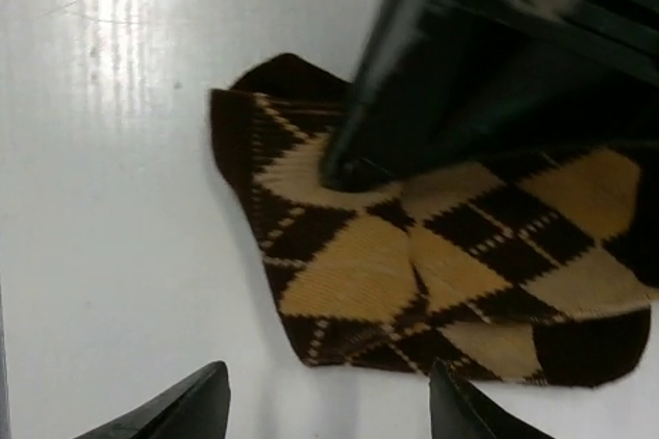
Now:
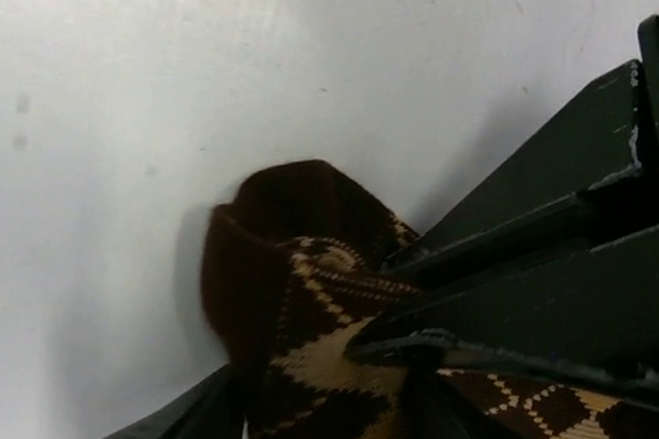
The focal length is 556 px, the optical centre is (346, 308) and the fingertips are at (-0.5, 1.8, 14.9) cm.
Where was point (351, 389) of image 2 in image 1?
[326, 205]
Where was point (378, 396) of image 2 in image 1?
[348, 211]
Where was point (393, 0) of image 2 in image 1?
out of view
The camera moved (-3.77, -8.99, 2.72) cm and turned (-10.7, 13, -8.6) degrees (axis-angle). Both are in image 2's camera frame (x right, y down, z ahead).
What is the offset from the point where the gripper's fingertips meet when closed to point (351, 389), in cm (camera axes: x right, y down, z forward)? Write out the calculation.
Same point in image 1: (326, 205)
Lens distortion: small
Without the rotation = (326, 205) rotated by (10.7, -13, 8.6) degrees = (217, 75)
Disparity in y = 75 − 389 = -314 px
Pixels from centre = 75 − 308 = -233 px
Depth = (focal length × move down − pixels from centre × move ahead) ÷ disparity = (556 × (-8.99) − (-233) × 2.72) ÷ (-314) = (-4998.44 − (-633.76)) ÷ (-314) = -4364.68 ÷ (-314) = 13.9 cm
Right of the camera = (x − centre x) × depth ÷ focal length = (351 − 346) × 13.9 ÷ 556 = 0.1 cm
Down from the camera = (y − centre y) × depth ÷ focal length = (389 − 308) × 13.9 ÷ 556 = 2.0 cm
From the fingertips = (right, down, depth) − fingertips = (0.1, 2.0, 13.9) − (-0.5, 1.8, 14.9) = (0.6, 0.2, -1.0) cm
Between the fingers? yes
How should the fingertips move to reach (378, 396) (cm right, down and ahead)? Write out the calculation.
Same point in image 1: (348, 211)
Lens distortion: small
Without the rotation = (348, 211) rotated by (10.7, -13, 8.6) degrees = (241, 87)
Disparity in y = 87 − 396 = -309 px
Pixels from centre = 87 − 308 = -221 px
Depth = (focal length × move down − pixels from centre × move ahead) ÷ disparity = (556 × (-8.99) − (-221) × 2.72) ÷ (-309) = (-4998.44 − (-601.12)) ÷ (-309) = -4397.32 ÷ (-309) = 14.2 cm
Right of the camera = (x − centre x) × depth ÷ focal length = (378 − 346) × 14.2 ÷ 556 = 0.8 cm
Down from the camera = (y − centre y) × depth ÷ focal length = (396 − 308) × 14.2 ÷ 556 = 2.2 cm
From the fingertips = (right, down, depth) − fingertips = (0.8, 2.2, 14.2) − (-0.5, 1.8, 14.9) = (1.3, 0.4, -0.7) cm
Between the fingers? yes
